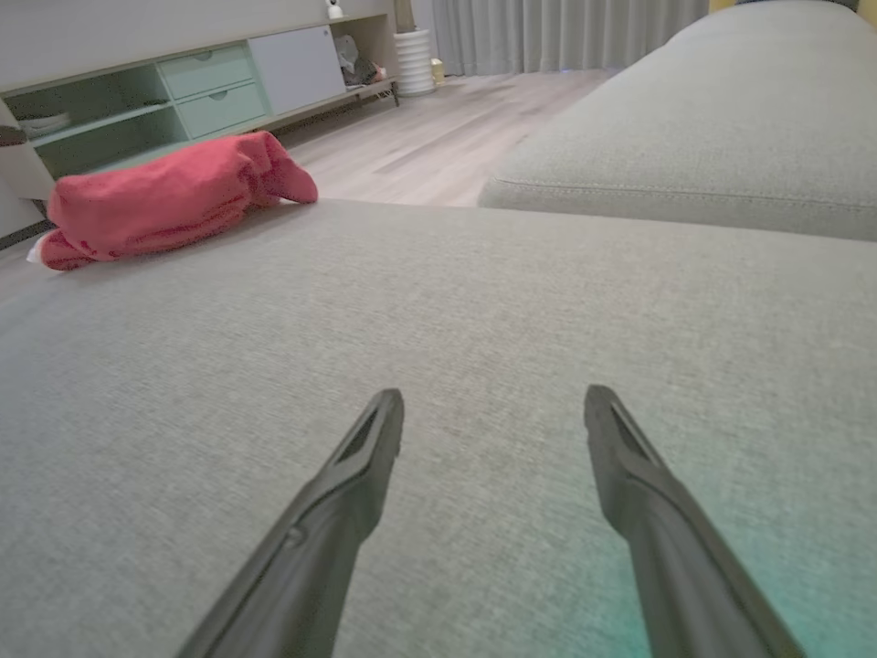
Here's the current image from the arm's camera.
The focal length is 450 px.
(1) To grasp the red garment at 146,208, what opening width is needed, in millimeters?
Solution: 63 mm.
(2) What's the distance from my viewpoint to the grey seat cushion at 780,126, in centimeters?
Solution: 43.3 cm.
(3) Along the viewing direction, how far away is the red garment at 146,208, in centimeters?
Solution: 30.7 cm.
